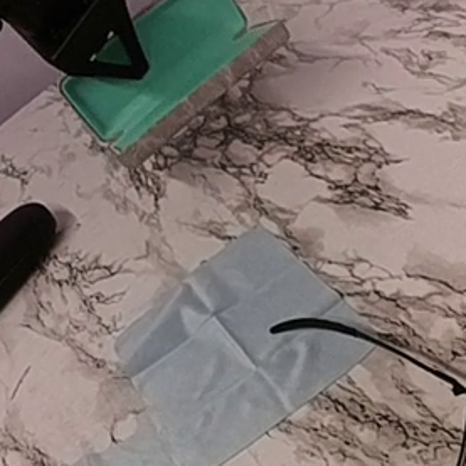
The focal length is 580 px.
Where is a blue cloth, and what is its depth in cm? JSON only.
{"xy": [217, 379], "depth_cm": 33.3}
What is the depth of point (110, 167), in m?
0.53
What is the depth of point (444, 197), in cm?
37.5
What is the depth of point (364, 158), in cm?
42.5
